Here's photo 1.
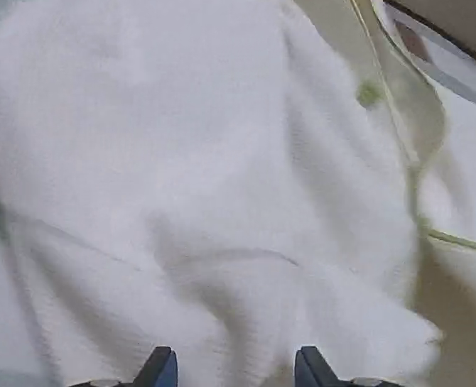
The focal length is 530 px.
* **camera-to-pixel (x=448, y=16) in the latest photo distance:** 61.0 cm
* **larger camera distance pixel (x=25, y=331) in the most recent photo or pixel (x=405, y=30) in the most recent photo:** Pixel (x=405, y=30) in the most recent photo
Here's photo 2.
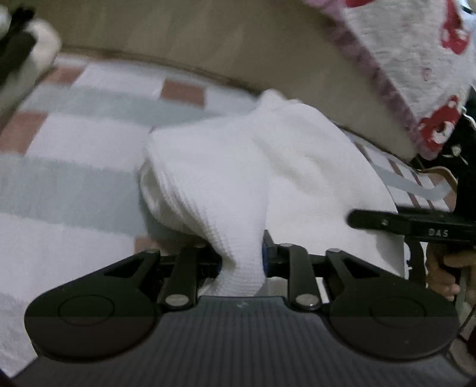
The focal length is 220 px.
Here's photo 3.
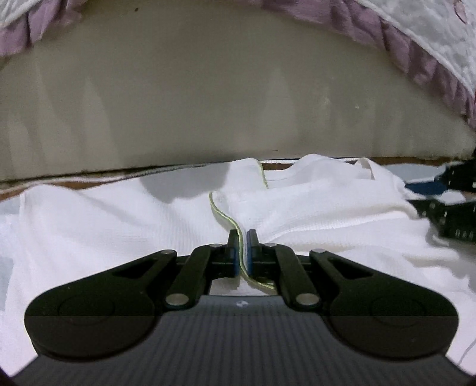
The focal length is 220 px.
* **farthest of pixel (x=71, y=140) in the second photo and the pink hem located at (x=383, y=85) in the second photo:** The pink hem located at (x=383, y=85) in the second photo
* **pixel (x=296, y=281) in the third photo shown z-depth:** 7.3 cm
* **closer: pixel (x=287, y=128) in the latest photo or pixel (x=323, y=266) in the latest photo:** Pixel (x=323, y=266) in the latest photo
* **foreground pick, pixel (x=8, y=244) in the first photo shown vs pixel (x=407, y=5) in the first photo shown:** Pixel (x=8, y=244) in the first photo shown
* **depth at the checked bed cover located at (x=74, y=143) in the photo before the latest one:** 17.9 cm
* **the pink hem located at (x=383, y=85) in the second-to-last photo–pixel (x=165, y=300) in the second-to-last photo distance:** 55.6 cm
